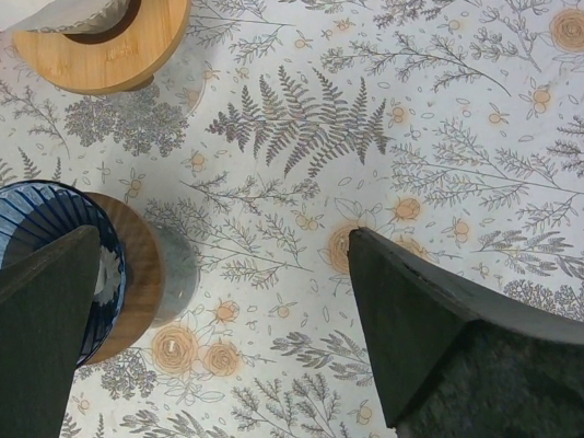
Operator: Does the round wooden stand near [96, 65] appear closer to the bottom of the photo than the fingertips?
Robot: No
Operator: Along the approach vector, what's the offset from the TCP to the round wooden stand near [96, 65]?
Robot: 161 millimeters
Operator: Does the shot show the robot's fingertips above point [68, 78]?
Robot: No
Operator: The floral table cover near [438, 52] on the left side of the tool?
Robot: No
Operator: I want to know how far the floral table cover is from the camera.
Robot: 410 millimeters
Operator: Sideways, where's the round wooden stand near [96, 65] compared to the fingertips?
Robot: Left 79 millimeters
